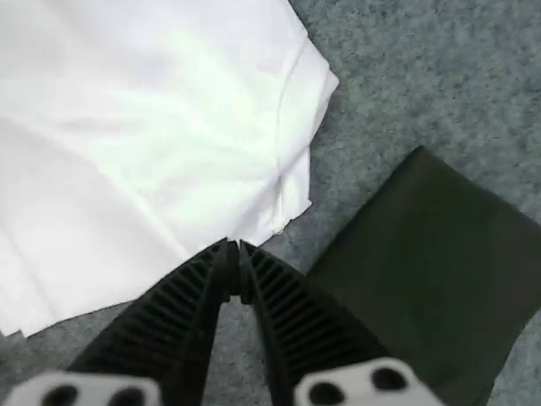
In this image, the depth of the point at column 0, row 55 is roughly one hundred seventy-five millimetres.
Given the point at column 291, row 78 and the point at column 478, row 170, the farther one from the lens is the point at column 478, row 170.
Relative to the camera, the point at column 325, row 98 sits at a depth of two hundred eight millimetres.
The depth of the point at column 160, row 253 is two hundred twenty-one millimetres.
